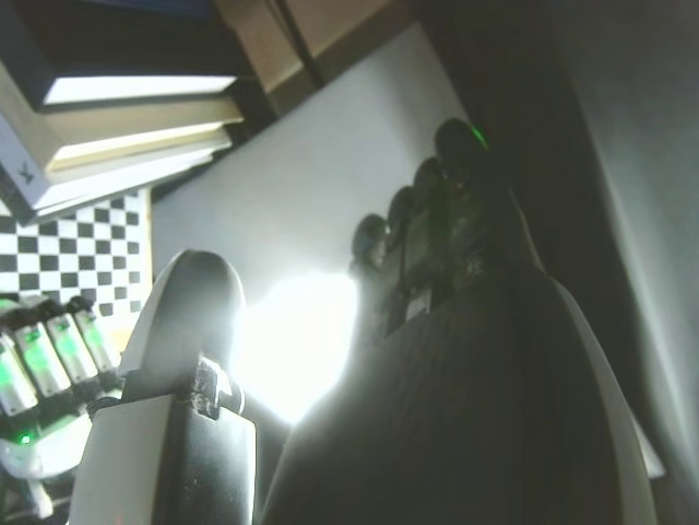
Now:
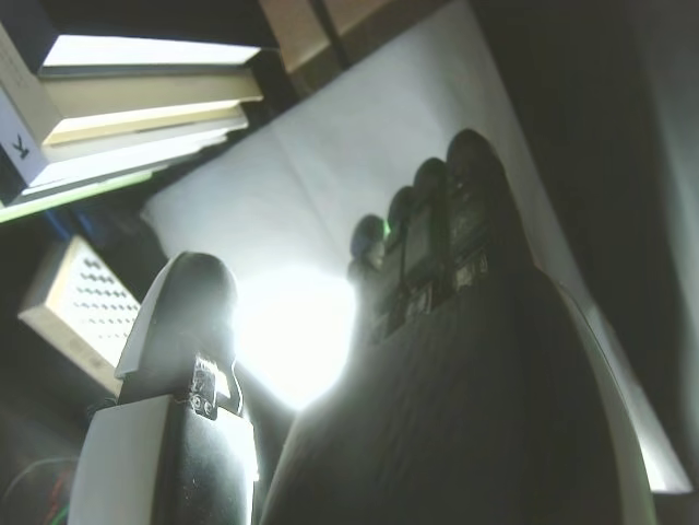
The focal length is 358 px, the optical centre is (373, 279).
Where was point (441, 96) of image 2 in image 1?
[405, 112]
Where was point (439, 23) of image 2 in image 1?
[400, 46]
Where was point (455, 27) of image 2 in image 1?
[415, 49]
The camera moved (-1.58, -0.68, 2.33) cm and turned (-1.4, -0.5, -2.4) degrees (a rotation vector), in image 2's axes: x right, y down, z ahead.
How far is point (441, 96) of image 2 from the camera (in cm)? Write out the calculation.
Same point in image 1: (405, 112)
Lens distortion: small
Corrected for the turn = (405, 112) rotated by (1.4, 0.5, 2.4) degrees = (416, 103)
Parallax in x = 416 - 441 = -25 px
Pixels from centre = 416 - 373 = 43 px
Depth = (focal length · move right - pixels from centre · move ahead) / parallax = (358 · (-1.58) - 43 · 2.33) / (-25) = (-565.64 - 100.19) / (-25) = -665.83 / (-25) = 26.6 cm
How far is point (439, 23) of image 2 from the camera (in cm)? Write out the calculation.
Same point in image 1: (400, 46)
Lens distortion: small
Corrected for the turn = (400, 46) rotated by (1.4, 0.5, 2.4) degrees = (414, 35)
Parallax in x = 414 - 439 = -25 px
Pixels from centre = 414 - 373 = 41 px
Depth = (focal length · move right - pixels from centre · move ahead) / parallax = (358 · (-1.58) - 41 · 2.33) / (-25) = (-565.64 - 95.53) / (-25) = -661.17 / (-25) = 26.4 cm
